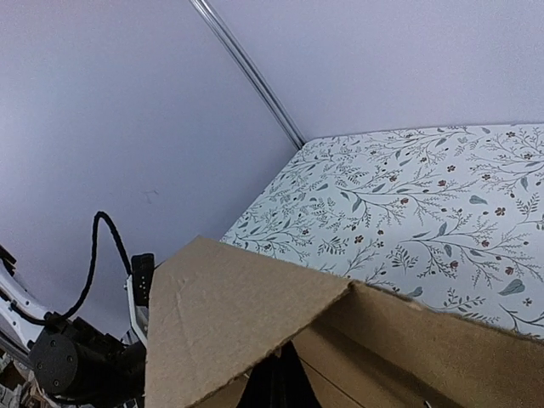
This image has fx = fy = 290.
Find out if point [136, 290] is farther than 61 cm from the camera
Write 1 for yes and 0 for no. 0
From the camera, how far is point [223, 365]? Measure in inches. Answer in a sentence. Measured from the camera, point [223, 365] is 2.9 in away.
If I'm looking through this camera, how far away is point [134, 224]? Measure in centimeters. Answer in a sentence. In camera coordinates, point [134, 224] has a depth of 67.2 cm.
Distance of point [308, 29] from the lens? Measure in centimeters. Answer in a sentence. From where the picture was taken, point [308, 29] is about 58.9 cm away.
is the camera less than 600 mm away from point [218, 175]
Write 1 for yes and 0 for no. 0
